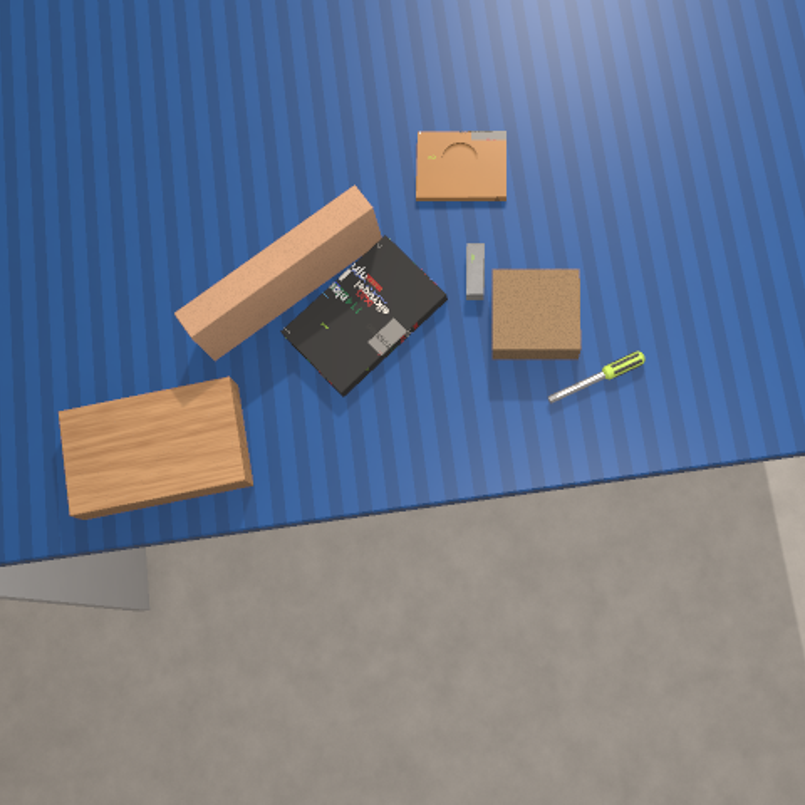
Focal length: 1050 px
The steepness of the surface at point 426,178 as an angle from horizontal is 0°.
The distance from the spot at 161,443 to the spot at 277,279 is 8.8 in.
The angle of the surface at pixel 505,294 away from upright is 90°.
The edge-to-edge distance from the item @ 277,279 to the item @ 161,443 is 1.3 in.
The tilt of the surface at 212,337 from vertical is 0°.
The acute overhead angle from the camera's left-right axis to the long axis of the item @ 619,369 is 24°.
